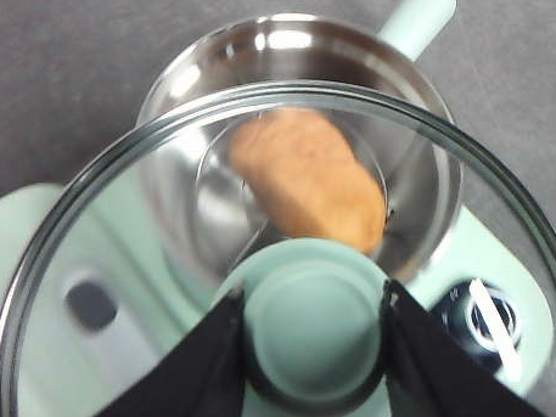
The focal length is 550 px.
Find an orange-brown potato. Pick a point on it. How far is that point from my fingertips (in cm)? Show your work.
Where the fingertips would meet: at (318, 303), depth ≈ 12.3 cm
Orange-brown potato: at (298, 164), depth ≈ 26.3 cm
Forward = object depth - fingertip depth = 26.3 - 12.3 = 14.0 cm
Right of the fingertips ≈ -0.8 cm
Down from the fingertips ≈ -3.3 cm
Straight-line distance = √(forward² + right² + down²) = √(14.0² + (-0.8)² + (-3.3)²) = 14.4 cm
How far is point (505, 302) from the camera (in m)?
0.32
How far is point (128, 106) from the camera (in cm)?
41.7
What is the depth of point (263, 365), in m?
0.11
